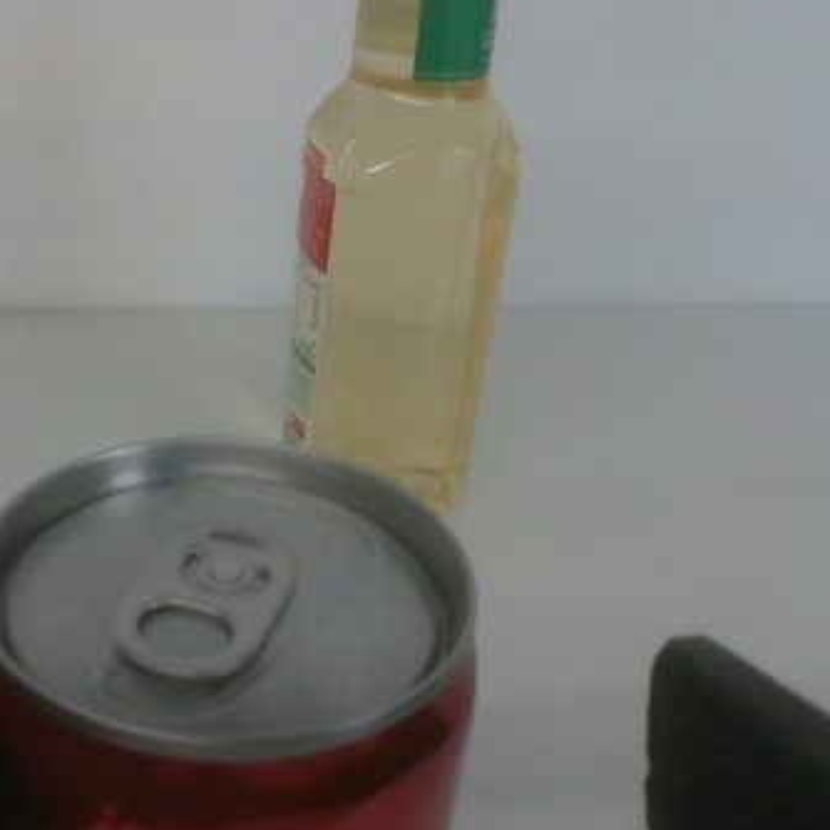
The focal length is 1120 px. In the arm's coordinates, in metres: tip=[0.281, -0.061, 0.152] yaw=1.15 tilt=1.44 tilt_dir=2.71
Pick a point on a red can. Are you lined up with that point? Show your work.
Red can: pixel (222, 697)
Spot straight below the gripper: (313, 740)
Offset right in the image ≈ -0.010 m
Offset up in the image ≈ -0.008 m, after correcting for the viewing angle (in raw pixels, the point is above the landing spot)
Image right, in the arm's axes = (cos(yaw), sin(yaw)) = (cos(1.15), sin(1.15)) = (0.408, 0.913)
Image up, in the arm's axes = (-sin(yaw), cos(yaw)) = (-0.913, 0.408)
Move = offset right * image right + offset up * image up = -0.010 * (0.408, 0.913) + (-0.008) * (-0.913, 0.408) = (0.003, -0.012) m
Target = tip + move = (0.281, -0.061) + (0.003, -0.012) = (0.284, -0.073) m
Length of the move = sqrt(0.003^2 + (-0.012)^2) = 0.012 m
Lined up (within 0.02 m)? 0.012 < 0.02, so yes
